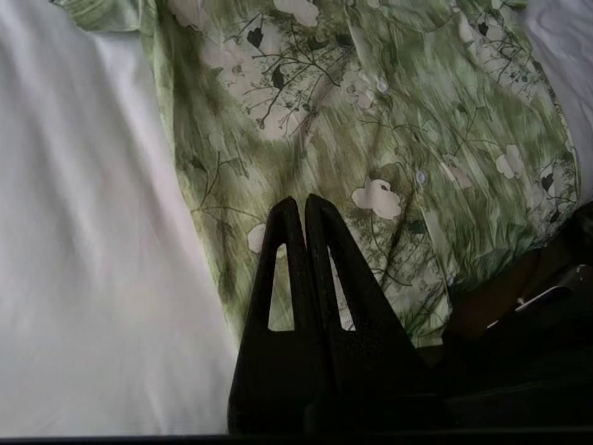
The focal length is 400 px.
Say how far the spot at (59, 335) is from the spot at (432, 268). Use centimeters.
33.9 cm
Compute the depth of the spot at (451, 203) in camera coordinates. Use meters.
0.441 m
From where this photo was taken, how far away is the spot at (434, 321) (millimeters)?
433 mm
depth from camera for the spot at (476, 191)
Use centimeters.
46.1 cm
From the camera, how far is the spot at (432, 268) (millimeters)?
419 mm
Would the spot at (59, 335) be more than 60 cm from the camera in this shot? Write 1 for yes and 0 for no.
0
